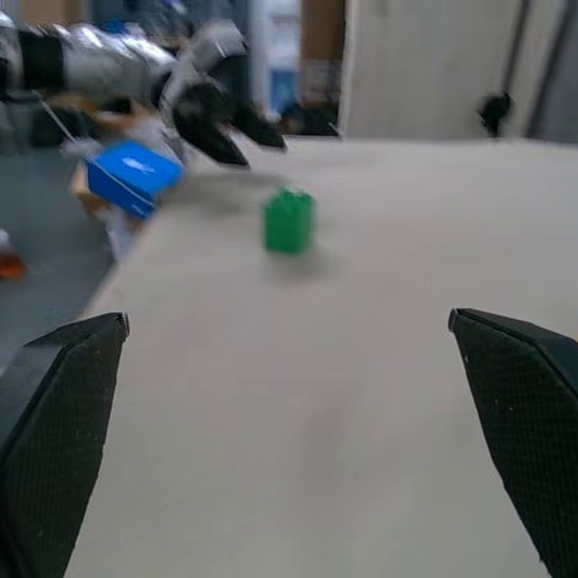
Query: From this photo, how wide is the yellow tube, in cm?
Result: No yellow tube in view
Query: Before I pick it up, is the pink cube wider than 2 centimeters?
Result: Not found
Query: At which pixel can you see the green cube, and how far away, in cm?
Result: (289,220), 35.2 centimeters
